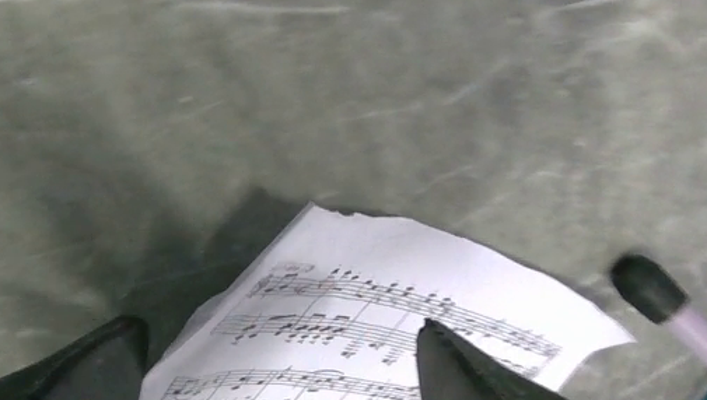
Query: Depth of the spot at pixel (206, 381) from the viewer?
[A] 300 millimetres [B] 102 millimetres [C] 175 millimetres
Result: [C]
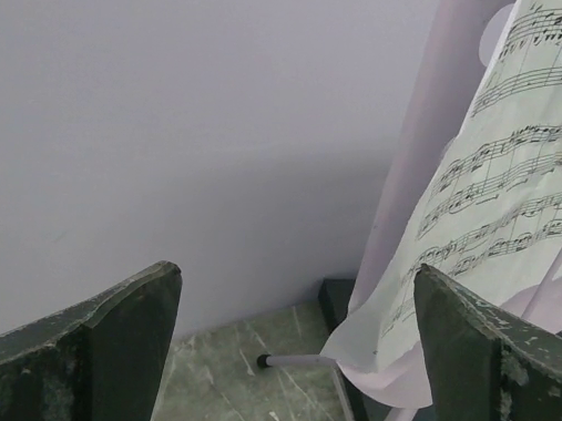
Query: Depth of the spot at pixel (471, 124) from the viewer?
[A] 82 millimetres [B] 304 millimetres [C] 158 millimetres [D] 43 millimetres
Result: [C]
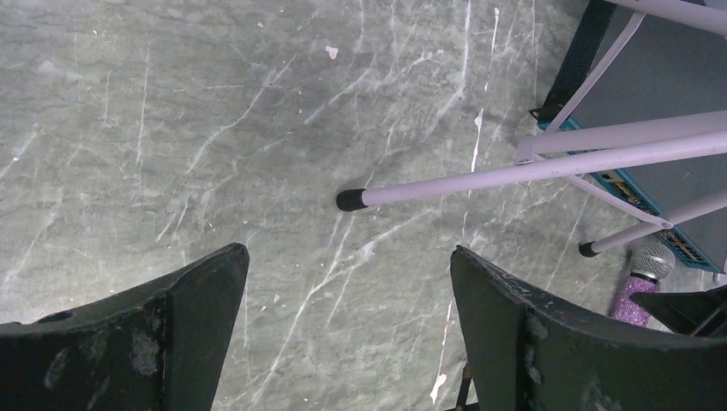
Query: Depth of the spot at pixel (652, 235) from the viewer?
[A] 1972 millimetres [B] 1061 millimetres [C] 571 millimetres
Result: [C]
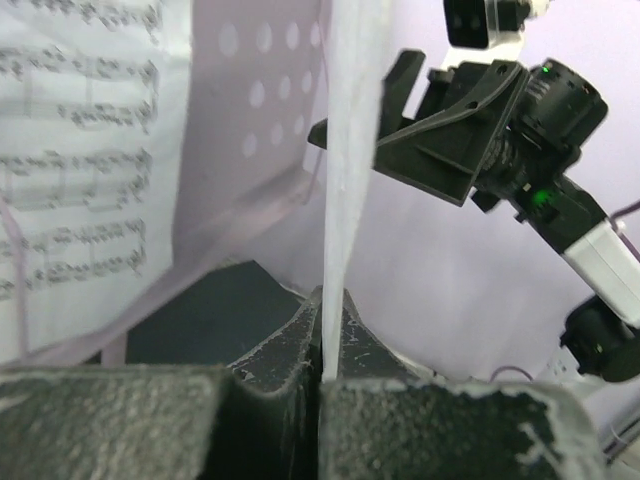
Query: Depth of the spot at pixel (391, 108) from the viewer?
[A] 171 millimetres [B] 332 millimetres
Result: [B]
